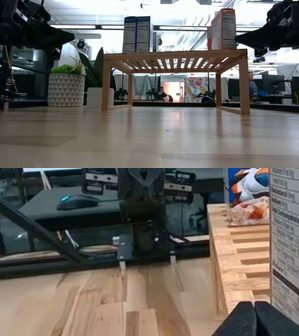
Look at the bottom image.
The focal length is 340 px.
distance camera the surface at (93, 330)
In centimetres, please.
52.3 cm
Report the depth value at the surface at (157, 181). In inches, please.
22.6 in
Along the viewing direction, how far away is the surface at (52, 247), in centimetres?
77.4 cm
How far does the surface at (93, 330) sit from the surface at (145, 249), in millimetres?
284 mm
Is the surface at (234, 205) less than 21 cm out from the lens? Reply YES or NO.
NO
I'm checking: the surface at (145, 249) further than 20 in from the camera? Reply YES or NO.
YES
